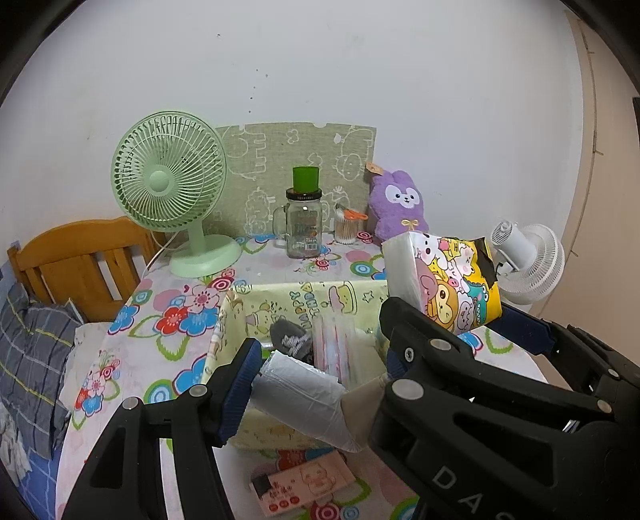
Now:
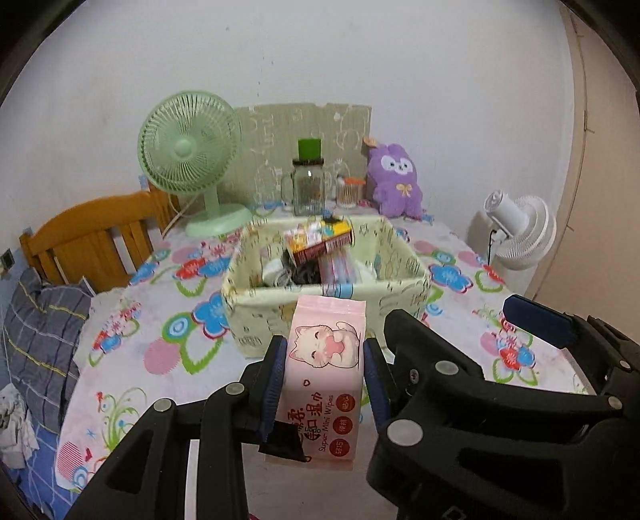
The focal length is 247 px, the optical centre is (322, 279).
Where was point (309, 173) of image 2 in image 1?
[304, 208]
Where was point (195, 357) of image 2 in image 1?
hidden
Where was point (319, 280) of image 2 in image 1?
[312, 364]
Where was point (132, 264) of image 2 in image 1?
[117, 291]
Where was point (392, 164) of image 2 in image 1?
[397, 196]
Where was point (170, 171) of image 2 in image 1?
[146, 207]
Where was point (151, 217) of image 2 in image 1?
[134, 245]
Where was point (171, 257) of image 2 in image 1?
[152, 301]
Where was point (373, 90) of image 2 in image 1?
[378, 109]
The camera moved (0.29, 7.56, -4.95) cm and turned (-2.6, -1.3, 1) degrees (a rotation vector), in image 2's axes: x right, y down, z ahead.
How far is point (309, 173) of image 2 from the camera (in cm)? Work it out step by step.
In image 1: (304, 208)
Lens distortion: too large to triangulate
Depth by eye ≈ 50.6 cm
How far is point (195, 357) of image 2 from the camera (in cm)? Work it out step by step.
In image 1: hidden, so can't triangulate
Depth by eye ≈ 25.5 cm
